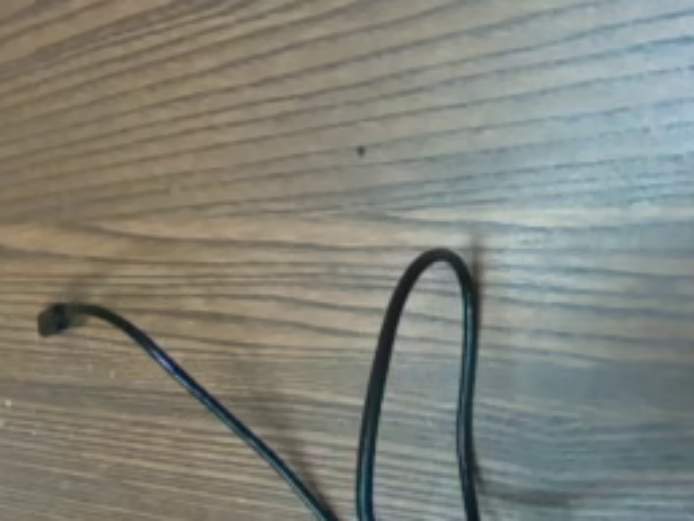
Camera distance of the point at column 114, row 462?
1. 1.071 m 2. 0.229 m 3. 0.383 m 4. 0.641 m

3. 0.383 m

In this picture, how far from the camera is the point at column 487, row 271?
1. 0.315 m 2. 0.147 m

1. 0.315 m

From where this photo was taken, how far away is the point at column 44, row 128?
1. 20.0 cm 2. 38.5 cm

2. 38.5 cm

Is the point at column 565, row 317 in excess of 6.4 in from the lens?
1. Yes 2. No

1. Yes

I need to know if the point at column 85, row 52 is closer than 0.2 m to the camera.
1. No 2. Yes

1. No

